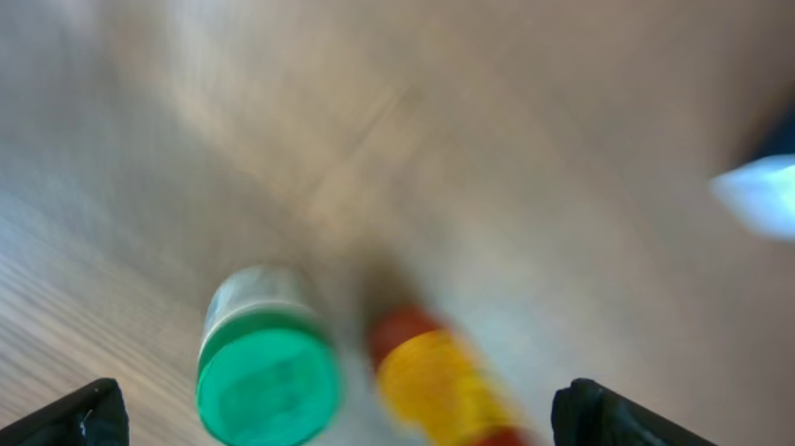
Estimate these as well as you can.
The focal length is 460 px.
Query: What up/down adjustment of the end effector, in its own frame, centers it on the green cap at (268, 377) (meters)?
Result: 0.075 m down
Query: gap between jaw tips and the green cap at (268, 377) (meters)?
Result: 0.122 m
